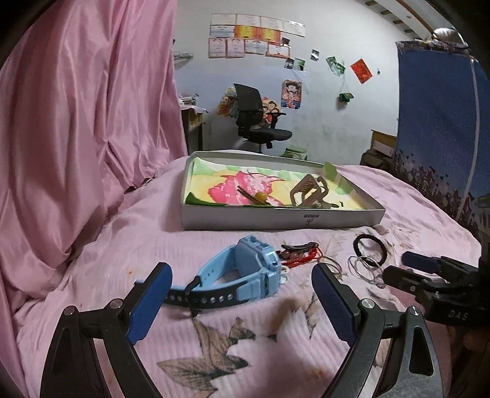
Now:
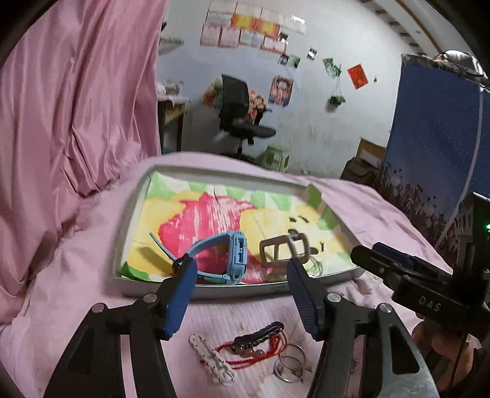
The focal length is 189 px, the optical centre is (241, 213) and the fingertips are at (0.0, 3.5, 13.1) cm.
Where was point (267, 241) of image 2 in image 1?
[296, 189]
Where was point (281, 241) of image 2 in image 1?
[307, 190]
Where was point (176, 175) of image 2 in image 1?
[214, 159]
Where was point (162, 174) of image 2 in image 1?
[203, 159]
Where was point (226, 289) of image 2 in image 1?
[270, 213]
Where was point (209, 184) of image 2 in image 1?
[242, 166]
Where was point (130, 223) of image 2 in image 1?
[186, 184]
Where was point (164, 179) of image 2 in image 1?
[205, 162]
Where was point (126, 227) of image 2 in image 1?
[184, 185]
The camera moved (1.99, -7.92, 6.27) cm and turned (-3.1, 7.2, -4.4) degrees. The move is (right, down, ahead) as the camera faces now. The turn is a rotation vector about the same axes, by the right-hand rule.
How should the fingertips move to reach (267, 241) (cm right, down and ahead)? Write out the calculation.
Match in image 1: (296, 189)
Lens distortion: small
Without the rotation = (296, 189) rotated by (3.1, -7.2, 4.4) degrees = (273, 183)
Shift in y = 183 - 241 = -58 px
Pixels from centre = 183 - 213 = -30 px
Depth = (focal length × move down - pixels from centre × move ahead) / shift = (189 × (-7.92) - (-30) × 6.27) / (-58) = (-1496.88 - (-188.1)) / (-58) = -1308.78 / (-58) = 22.6 cm
Right of the camera ≈ 3.1 cm
Down from the camera ≈ 3.5 cm
From the fingertips = (right, down, depth) - fingertips = (3.1, 3.5, 22.6) - (0.0, 3.5, 13.1) = (3.1, 0.0, 9.5) cm
Would closing now pinch that exact spot? no
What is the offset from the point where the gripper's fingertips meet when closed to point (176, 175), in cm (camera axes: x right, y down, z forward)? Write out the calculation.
Match in image 1: (214, 159)
Lens distortion: small
Without the rotation = (214, 159) rotated by (3.1, -7.2, 4.4) degrees = (193, 143)
Shift in y = 143 - 175 = -32 px
Pixels from centre = 143 - 213 = -70 px
Depth = (focal length × move down - pixels from centre × move ahead) / shift = (189 × (-7.92) - (-70) × 6.27) / (-32) = (-1496.88 - (-438.9)) / (-32) = -1057.98 / (-32) = 33.1 cm
Right of the camera ≈ -12.1 cm
Down from the camera ≈ -7.0 cm
From the fingertips = (right, down, depth) - fingertips = (-12.1, -7.0, 33.1) - (0.0, 3.5, 13.1) = (-12.1, -10.5, 20.0) cm
Would closing now pinch that exact spot? no
